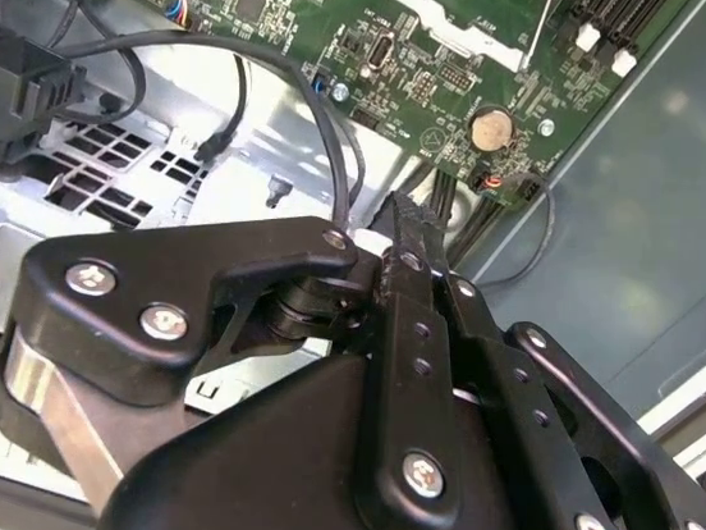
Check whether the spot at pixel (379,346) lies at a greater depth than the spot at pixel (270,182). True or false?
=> False.
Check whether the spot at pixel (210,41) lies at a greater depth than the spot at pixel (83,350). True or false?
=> True.
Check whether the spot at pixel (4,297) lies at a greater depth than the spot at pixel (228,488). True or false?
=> True.
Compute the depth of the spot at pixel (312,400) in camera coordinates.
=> From the lens, the spot at pixel (312,400) is about 7.4cm away.
